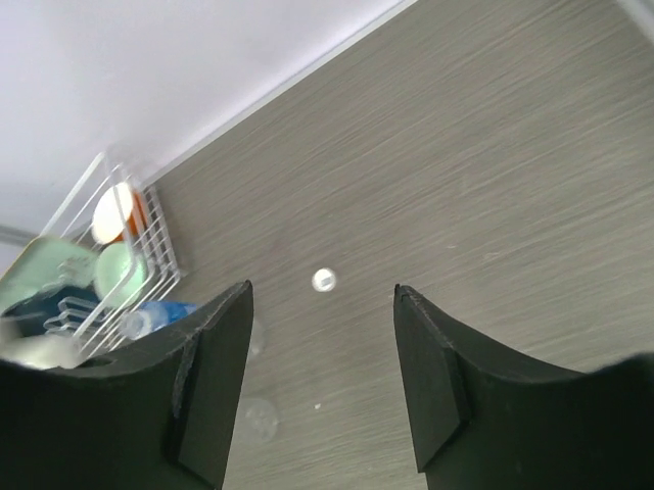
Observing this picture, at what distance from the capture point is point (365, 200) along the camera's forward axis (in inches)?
22.06

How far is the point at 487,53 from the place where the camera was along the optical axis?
52.4 cm

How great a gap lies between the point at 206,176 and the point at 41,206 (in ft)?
1.37

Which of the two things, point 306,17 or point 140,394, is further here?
point 306,17

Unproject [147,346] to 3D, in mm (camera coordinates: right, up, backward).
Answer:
(-39, -22, -85)

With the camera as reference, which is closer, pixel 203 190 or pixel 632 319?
pixel 632 319

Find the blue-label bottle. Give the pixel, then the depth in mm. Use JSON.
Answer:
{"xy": [153, 320], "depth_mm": 444}

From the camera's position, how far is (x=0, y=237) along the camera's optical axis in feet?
2.89

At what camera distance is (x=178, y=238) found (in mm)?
739

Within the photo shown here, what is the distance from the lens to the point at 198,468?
91mm

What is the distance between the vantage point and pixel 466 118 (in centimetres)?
51.6

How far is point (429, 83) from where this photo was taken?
1.828ft

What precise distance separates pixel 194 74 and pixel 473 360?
2.326 feet

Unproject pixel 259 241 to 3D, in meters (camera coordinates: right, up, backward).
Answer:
(-0.110, 0.005, -0.639)

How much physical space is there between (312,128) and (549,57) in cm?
33.9

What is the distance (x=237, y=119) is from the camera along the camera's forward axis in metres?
0.74

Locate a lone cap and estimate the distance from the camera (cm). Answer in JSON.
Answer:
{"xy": [323, 280], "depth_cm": 55.9}

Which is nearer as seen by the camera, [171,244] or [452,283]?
[452,283]

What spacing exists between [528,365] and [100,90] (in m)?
0.76
